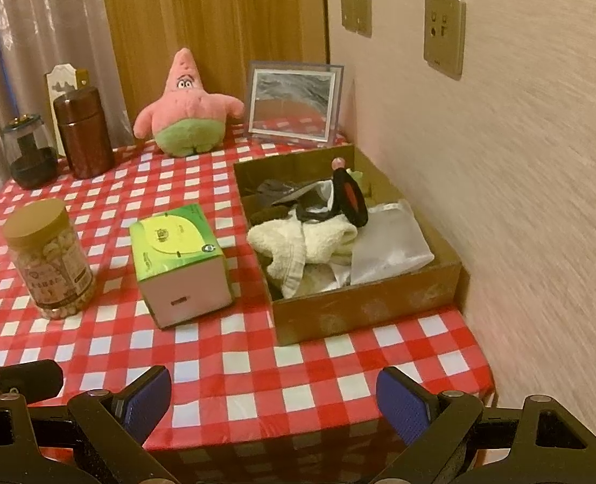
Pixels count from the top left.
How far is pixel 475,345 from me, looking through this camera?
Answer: 401 mm.
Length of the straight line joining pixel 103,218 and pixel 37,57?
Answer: 1409 mm.
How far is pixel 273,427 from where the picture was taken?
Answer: 338 mm.
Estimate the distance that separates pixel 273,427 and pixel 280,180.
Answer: 437 mm.
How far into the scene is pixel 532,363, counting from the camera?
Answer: 309 mm.
